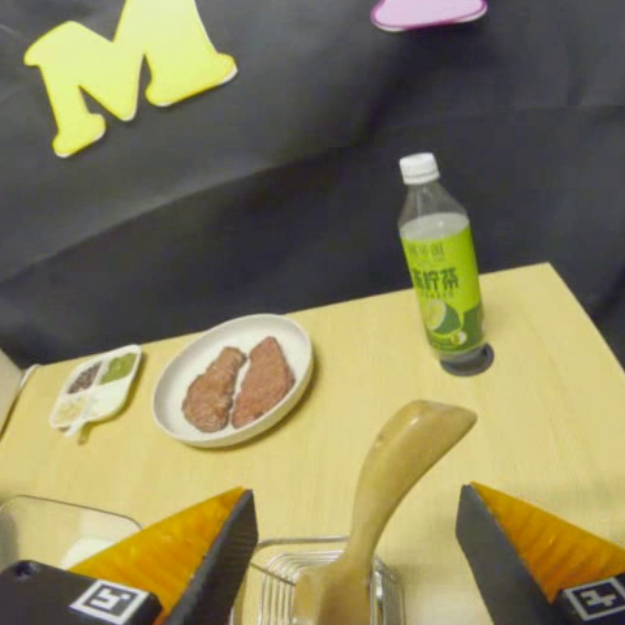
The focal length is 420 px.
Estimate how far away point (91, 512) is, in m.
0.359
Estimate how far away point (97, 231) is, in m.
0.618
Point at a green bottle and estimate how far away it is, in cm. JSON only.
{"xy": [432, 224], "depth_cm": 33.2}
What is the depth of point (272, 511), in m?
0.325
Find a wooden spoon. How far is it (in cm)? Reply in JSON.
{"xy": [427, 426], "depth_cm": 13.6}
